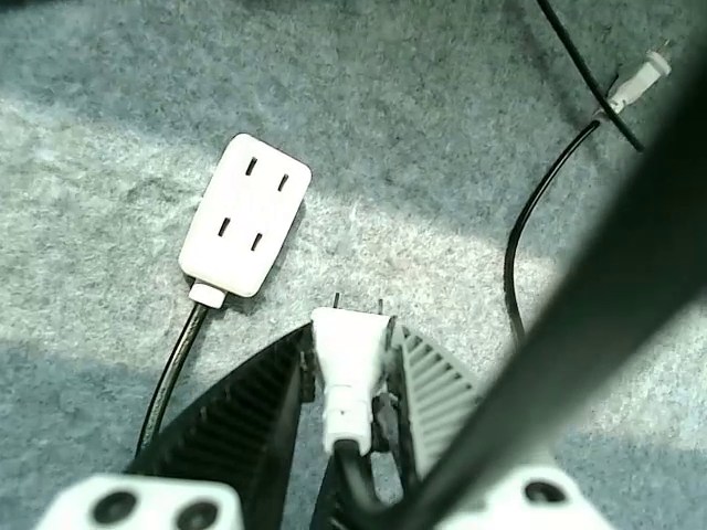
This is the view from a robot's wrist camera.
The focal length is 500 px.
the white rectangular outlet block located at (244,216) / the white two-prong plug located at (348,358) distance:
8.5 cm
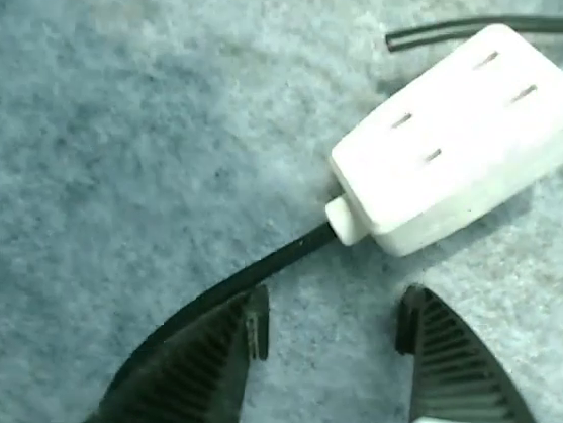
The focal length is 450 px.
the spot at pixel (293,321) / the white outlet socket located at (465,136) distance:
6.5 cm
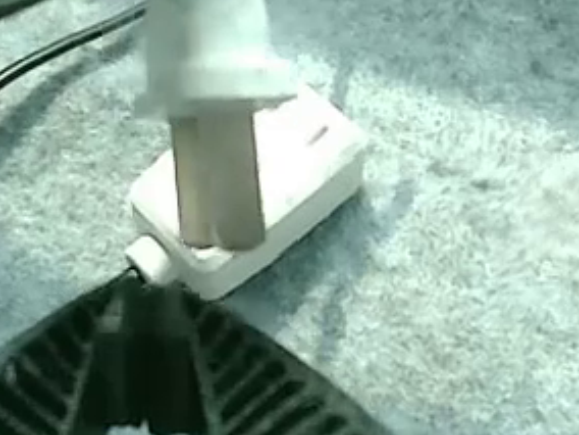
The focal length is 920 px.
the spot at pixel (323,272) / the spot at pixel (412,344) distance:
2.4 cm
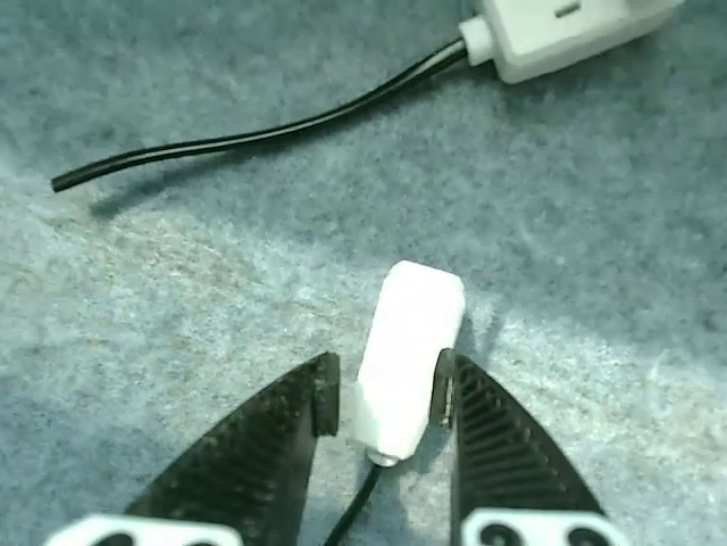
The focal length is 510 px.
the spot at pixel (527,26) / the white socket located at (412,324) distance:
8.3 cm
